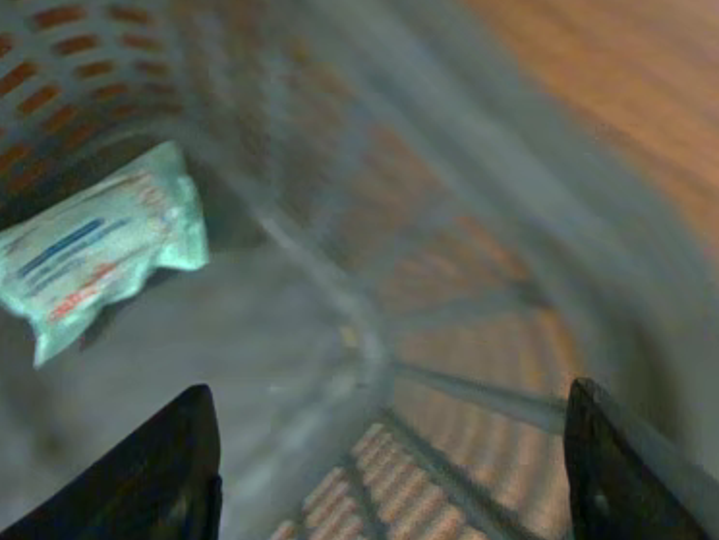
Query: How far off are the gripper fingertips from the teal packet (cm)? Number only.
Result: 28.7
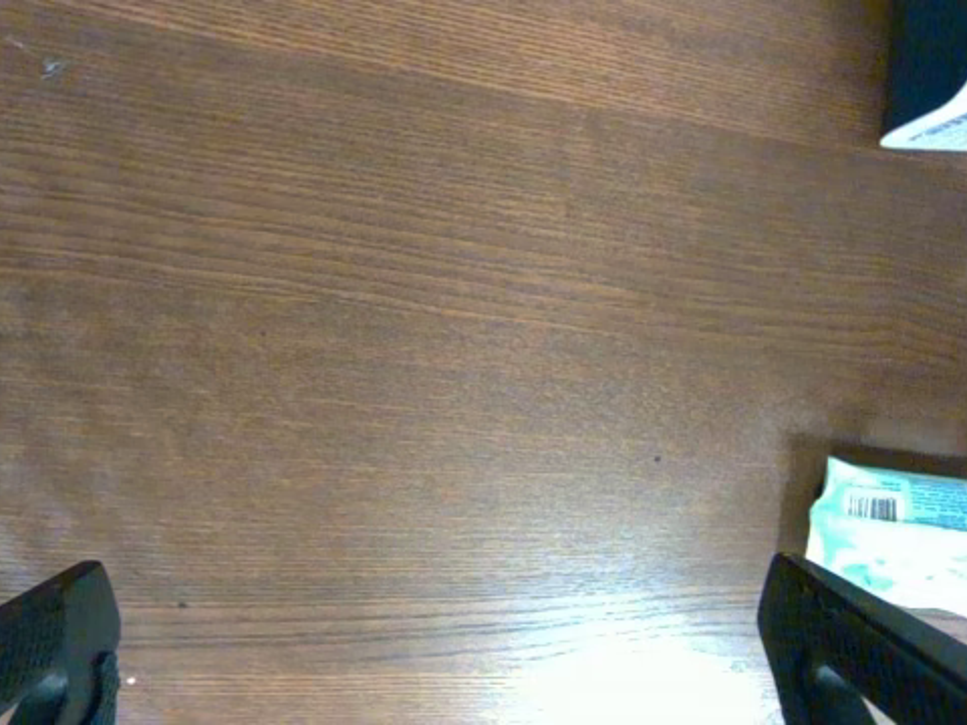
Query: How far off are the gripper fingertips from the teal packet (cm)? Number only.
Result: 35.0
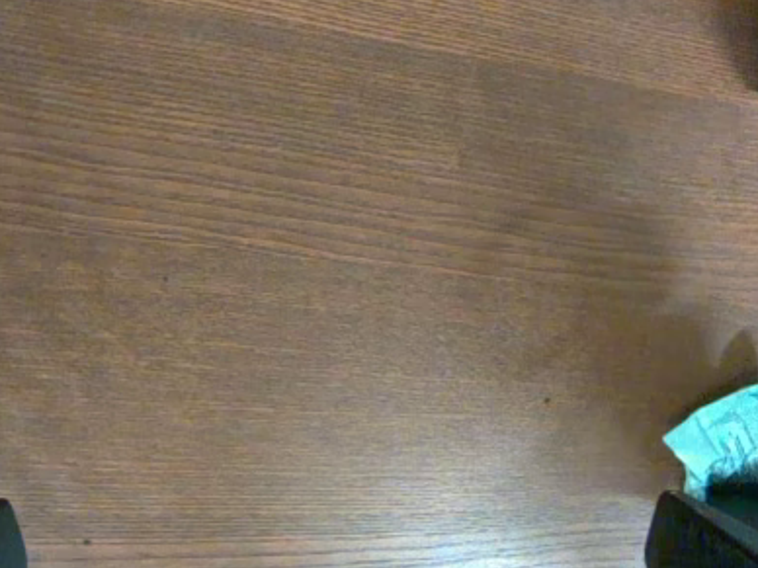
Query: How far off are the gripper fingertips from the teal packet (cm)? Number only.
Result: 32.2
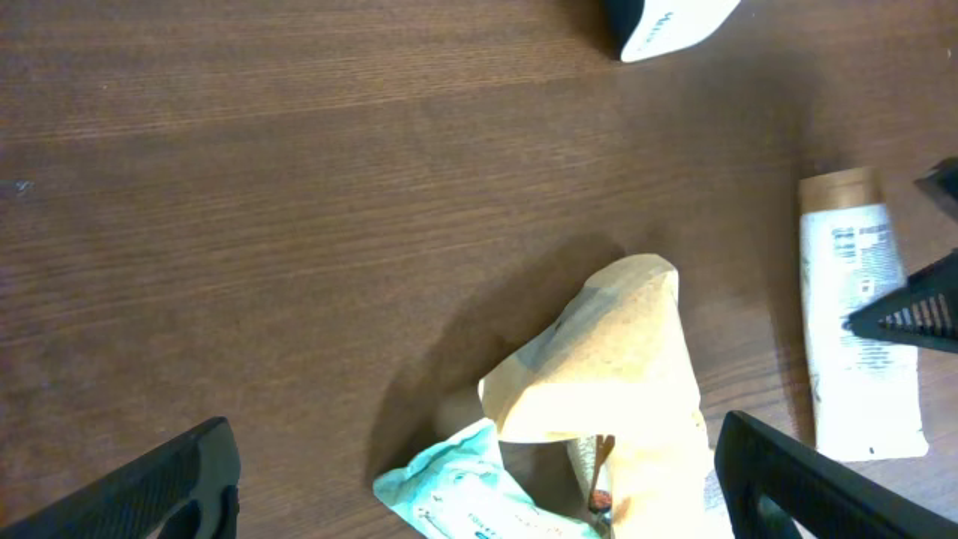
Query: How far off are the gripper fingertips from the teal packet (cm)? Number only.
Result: 18.7
